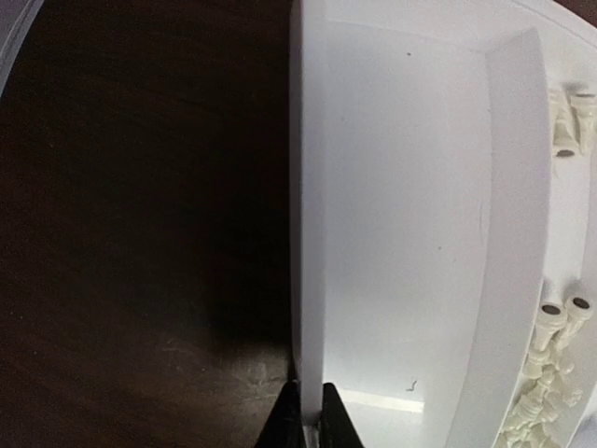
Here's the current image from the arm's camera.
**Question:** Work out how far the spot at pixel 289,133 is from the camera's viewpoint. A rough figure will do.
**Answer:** 0.10 metres

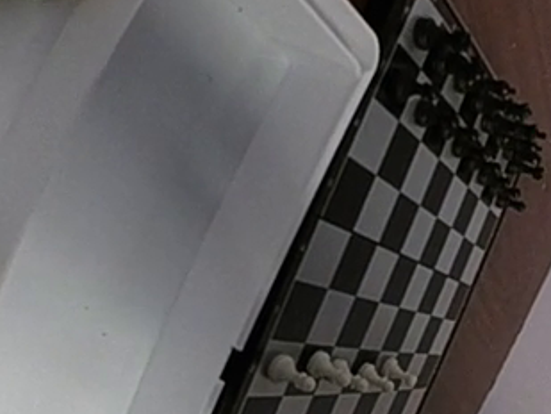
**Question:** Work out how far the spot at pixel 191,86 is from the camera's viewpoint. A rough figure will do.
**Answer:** 0.22 metres

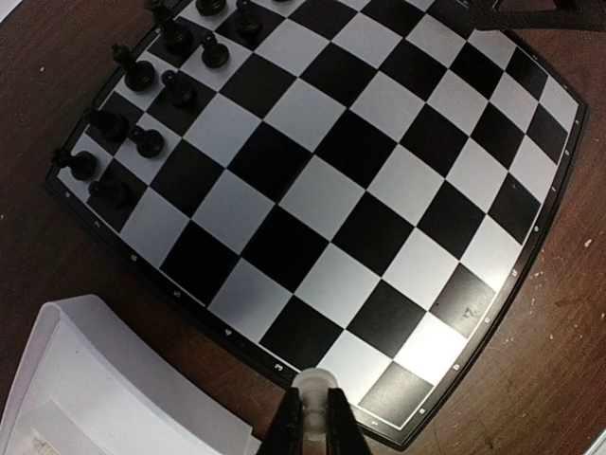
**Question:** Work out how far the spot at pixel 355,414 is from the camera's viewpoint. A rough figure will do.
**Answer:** 0.15 metres

